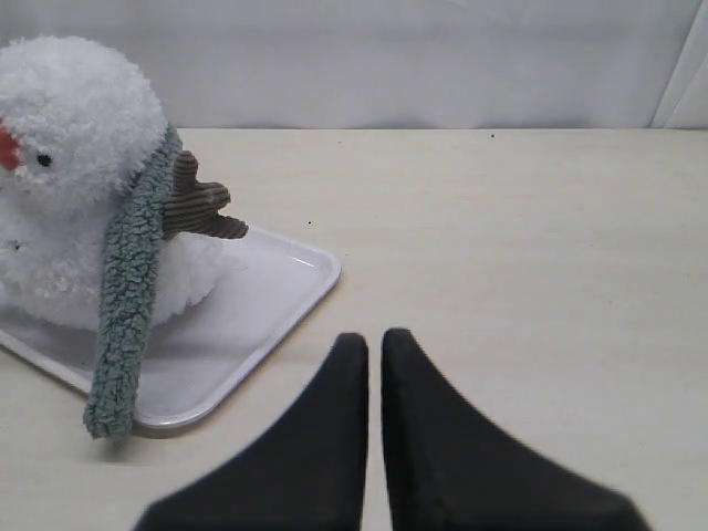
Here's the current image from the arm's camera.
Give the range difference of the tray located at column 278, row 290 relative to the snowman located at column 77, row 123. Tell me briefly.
5.5 inches more distance.

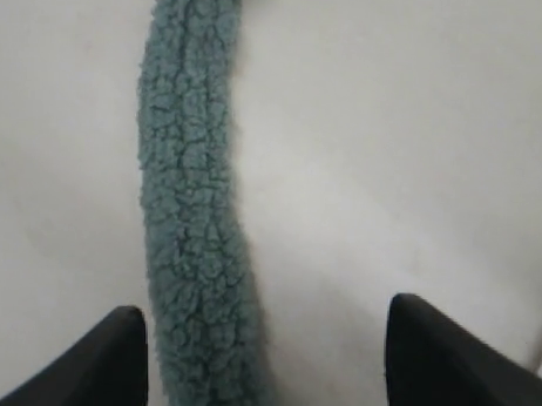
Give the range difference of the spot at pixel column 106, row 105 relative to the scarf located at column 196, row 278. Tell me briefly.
1.1 inches more distance.

